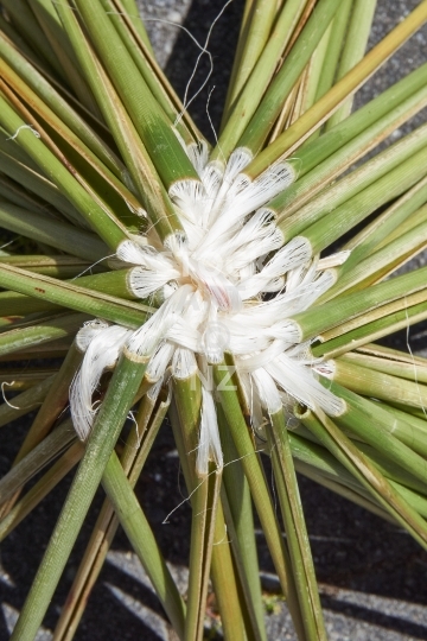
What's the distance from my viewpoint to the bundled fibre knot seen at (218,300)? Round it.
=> 42 centimeters
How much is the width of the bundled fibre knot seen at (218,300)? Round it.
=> 9 centimeters
